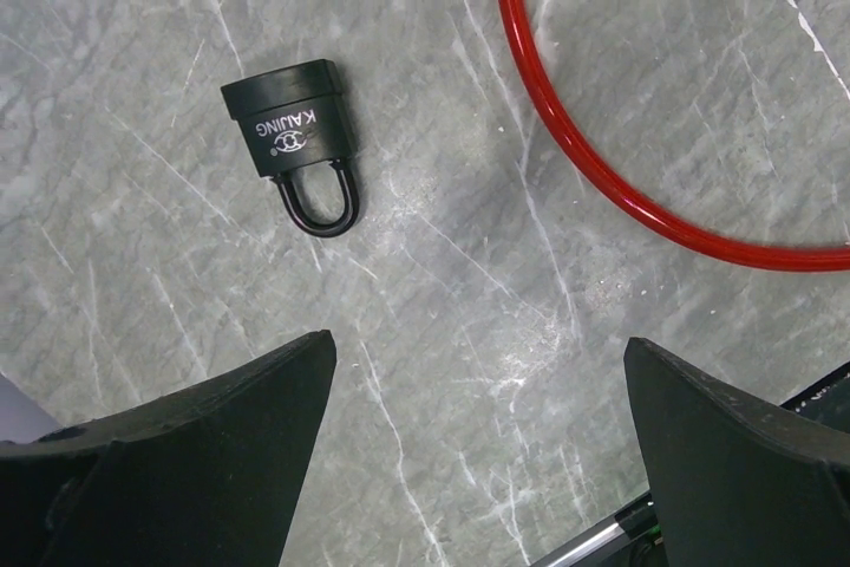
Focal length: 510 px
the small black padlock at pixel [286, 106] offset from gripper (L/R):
left: 10.2 cm
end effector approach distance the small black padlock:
14.8 cm
